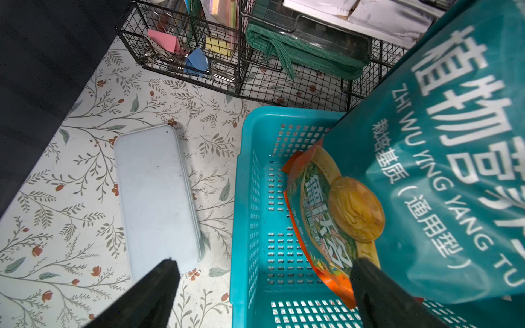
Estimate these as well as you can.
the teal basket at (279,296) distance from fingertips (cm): 21.5
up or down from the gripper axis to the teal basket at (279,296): down
